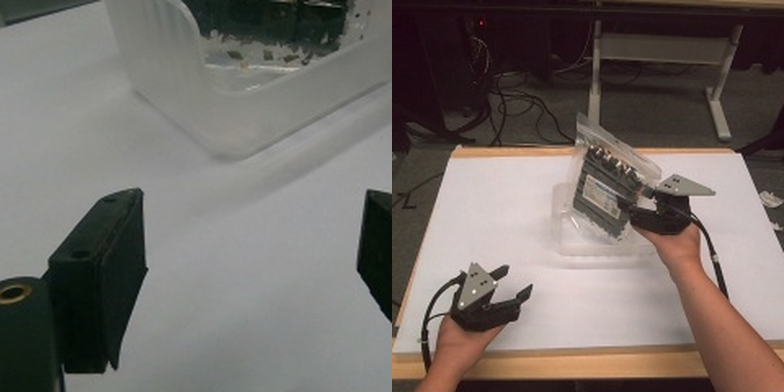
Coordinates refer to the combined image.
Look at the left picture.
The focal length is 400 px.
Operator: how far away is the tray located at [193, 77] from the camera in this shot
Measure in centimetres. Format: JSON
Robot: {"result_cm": 22.1}
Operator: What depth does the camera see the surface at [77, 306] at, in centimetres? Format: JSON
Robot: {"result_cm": 7.1}
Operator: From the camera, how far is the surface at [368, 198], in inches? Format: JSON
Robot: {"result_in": 3.7}
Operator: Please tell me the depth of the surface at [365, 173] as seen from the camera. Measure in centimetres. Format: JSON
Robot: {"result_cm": 23.5}
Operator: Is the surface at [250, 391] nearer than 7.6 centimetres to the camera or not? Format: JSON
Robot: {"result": false}
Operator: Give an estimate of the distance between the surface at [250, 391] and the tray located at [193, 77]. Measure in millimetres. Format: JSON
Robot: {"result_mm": 159}
